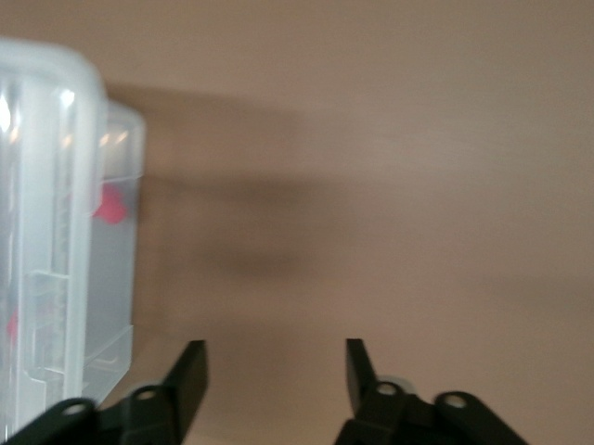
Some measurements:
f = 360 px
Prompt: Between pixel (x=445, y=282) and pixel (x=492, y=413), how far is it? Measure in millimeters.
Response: 300

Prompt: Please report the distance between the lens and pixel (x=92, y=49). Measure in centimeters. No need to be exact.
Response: 39

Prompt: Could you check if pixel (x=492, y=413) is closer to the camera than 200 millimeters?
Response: yes

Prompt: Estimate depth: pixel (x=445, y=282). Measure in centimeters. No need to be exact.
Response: 38

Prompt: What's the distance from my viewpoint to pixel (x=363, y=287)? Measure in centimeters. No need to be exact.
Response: 40

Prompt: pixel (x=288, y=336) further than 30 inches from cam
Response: no

